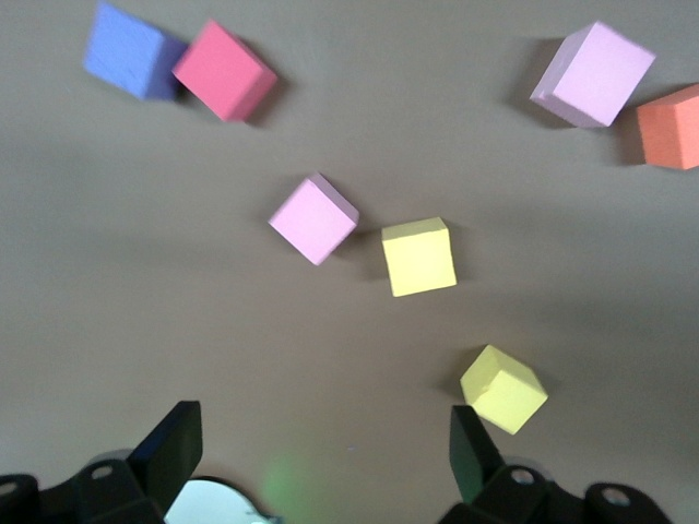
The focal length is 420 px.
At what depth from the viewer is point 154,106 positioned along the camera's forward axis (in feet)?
1.462

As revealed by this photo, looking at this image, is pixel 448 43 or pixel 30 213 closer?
pixel 448 43

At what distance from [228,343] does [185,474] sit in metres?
0.405

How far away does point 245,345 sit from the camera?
528 millimetres

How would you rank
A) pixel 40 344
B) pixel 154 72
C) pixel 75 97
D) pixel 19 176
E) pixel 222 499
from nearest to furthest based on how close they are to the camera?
pixel 154 72
pixel 75 97
pixel 19 176
pixel 40 344
pixel 222 499

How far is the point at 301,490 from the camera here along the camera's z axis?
1.956ft

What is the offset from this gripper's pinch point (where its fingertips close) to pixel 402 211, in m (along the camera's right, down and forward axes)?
(0.064, -0.123, 0.298)

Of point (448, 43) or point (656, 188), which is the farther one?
point (656, 188)

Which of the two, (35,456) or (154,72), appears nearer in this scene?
(154,72)

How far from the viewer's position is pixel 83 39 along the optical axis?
430 mm

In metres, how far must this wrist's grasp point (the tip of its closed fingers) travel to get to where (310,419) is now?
0.418

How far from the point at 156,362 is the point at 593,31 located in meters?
0.589

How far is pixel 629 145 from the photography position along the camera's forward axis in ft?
1.393

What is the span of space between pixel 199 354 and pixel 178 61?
0.338 meters

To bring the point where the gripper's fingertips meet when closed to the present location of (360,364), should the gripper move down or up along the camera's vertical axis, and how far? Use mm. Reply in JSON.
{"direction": "down", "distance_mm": 58}

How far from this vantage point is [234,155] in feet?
1.495

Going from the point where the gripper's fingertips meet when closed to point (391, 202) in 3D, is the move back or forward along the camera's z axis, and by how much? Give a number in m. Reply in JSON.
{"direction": "forward", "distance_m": 0.295}

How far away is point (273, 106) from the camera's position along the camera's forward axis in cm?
43.7

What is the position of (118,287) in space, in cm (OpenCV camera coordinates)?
(-28.7, 2.6, 51.6)

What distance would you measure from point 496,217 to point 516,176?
0.047 m

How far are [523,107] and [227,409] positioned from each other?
506 millimetres

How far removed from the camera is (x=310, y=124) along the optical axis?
1.445 ft

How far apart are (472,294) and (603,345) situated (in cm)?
16.9

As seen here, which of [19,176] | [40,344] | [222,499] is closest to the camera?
[19,176]

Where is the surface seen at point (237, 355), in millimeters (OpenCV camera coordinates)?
(-146, 112, 533)

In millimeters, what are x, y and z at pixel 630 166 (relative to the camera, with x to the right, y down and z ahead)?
(285, -103, 431)

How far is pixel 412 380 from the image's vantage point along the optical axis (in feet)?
1.728
